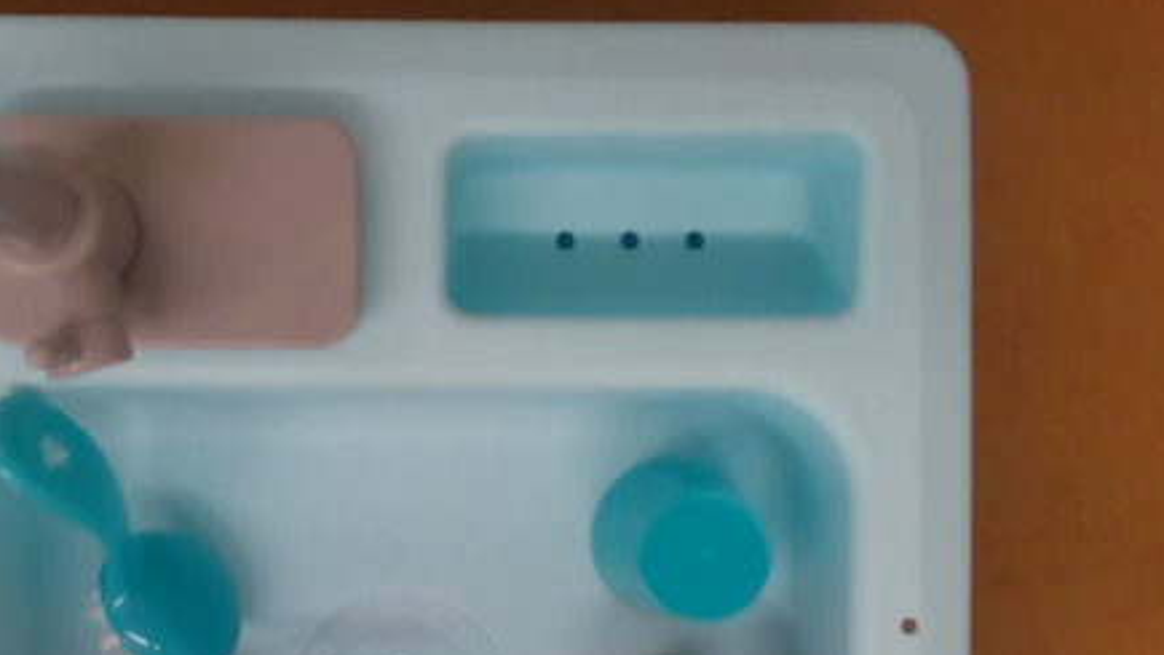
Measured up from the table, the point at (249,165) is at 12 cm.
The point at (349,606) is 4 cm above the table.
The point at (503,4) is 0 cm above the table.
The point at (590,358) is 10 cm above the table.
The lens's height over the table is 47 cm.
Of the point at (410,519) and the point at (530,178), the point at (530,178) is higher.
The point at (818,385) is 10 cm above the table.
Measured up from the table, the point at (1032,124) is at 0 cm.
